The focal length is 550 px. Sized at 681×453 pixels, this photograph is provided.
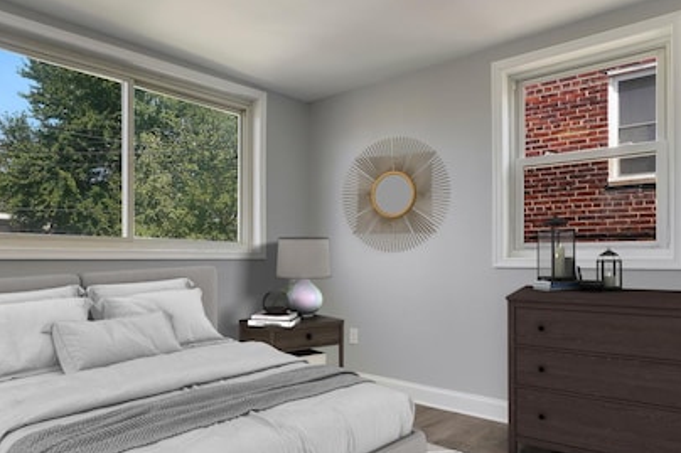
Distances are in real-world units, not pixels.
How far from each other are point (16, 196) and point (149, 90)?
4.08 ft

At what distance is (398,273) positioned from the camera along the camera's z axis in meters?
4.40

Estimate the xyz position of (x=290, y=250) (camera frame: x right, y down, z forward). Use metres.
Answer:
(-0.40, 0.19, 4.24)

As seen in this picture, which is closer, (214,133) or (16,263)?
(16,263)

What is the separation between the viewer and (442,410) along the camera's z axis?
404 centimetres

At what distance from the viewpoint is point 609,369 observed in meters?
2.88

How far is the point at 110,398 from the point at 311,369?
0.99m

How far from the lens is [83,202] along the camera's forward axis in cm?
341

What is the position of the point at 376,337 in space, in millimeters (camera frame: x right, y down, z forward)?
(283, 920, 4494)

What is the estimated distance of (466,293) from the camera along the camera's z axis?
4042 mm

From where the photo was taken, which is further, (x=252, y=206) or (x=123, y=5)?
(x=252, y=206)

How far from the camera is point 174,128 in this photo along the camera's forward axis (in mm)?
4039

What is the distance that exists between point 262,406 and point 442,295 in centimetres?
232

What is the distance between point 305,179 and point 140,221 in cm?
169

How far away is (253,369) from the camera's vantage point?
2618 mm

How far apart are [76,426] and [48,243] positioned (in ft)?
5.96

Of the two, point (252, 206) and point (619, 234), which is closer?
point (619, 234)

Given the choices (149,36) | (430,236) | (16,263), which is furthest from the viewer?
(430,236)

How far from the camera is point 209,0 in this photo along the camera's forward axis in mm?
3116

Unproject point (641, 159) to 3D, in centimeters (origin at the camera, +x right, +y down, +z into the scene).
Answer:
(179, -40, 354)

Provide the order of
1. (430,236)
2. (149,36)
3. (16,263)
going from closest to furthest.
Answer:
(16,263), (149,36), (430,236)

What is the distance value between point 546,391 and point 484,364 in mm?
885

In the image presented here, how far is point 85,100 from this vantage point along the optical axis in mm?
3472
